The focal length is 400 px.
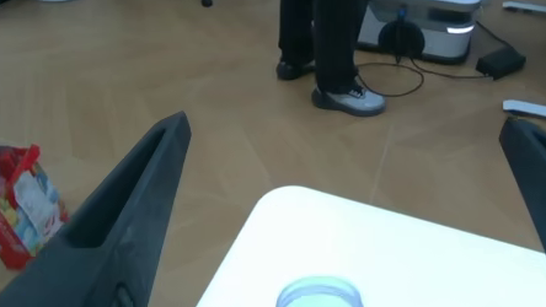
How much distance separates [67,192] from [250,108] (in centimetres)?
66.7

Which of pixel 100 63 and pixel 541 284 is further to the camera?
pixel 100 63

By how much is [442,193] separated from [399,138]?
26.7cm

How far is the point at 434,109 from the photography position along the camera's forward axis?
57.50 inches

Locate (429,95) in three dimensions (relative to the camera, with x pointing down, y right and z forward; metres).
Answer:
(-0.233, 0.628, 1.525)

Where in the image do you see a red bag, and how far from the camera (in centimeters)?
(1,199), 92.2 centimeters

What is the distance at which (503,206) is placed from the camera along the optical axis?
3.684 feet

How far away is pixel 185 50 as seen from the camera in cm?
188.3

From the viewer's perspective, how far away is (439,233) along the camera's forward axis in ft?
0.899

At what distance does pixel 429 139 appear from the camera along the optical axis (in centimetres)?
135.2

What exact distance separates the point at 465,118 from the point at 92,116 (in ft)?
4.627

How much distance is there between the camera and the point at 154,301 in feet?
3.322

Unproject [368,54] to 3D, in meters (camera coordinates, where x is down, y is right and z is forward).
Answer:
(-0.451, 0.437, 1.762)

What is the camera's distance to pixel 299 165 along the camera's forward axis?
51.53 inches

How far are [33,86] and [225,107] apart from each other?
33.24 inches

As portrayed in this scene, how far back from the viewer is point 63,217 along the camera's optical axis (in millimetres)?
1166

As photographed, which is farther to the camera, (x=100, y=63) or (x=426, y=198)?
(x=100, y=63)

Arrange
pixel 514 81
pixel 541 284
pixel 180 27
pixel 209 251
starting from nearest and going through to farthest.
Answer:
pixel 541 284 < pixel 209 251 < pixel 514 81 < pixel 180 27
